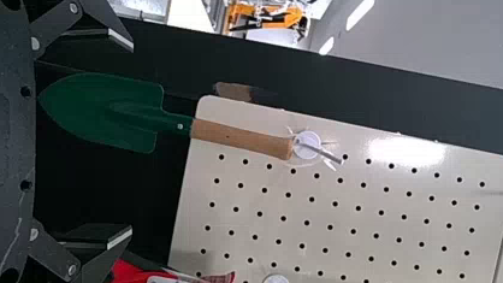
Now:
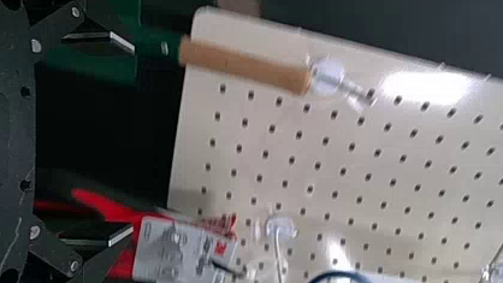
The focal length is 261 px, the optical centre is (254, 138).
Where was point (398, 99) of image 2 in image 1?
[368, 161]
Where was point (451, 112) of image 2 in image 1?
[414, 170]
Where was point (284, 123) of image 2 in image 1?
[275, 185]
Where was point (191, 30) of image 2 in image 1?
[196, 114]
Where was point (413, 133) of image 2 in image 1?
[385, 188]
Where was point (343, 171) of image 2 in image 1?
[330, 227]
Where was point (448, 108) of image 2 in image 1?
[410, 167]
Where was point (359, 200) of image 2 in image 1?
[348, 255]
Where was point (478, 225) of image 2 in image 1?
[462, 275]
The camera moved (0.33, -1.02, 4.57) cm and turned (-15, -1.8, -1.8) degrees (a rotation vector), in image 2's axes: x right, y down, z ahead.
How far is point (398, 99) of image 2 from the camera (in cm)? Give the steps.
Match in image 1: (368, 161)
Lens distortion: small
With the camera's turn undone = (368, 161) rotated by (15, 1.8, 1.8) degrees = (379, 96)
Shift in x = 379 - 398 = -19 px
Pixels from centre = 379 - 254 = 125 px
Depth = (focal length · move right - pixels from centre · move ahead) / shift = (261 · 0.33 - 125 · 4.57) / (-19) = (86.13 - 571.25) / (-19) = -485.12 / (-19) = 25.5 cm
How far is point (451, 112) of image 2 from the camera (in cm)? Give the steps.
Match in image 1: (414, 170)
Lens distortion: small
With the camera's turn undone = (414, 170) rotated by (15, 1.8, 1.8) degrees = (425, 107)
Shift in x = 425 - 451 = -26 px
Pixels from centre = 425 - 254 = 171 px
Depth = (focal length · move right - pixels from centre · move ahead) / shift = (261 · 0.33 - 171 · 4.57) / (-26) = (86.13 - 781.47) / (-26) = -695.34 / (-26) = 26.7 cm
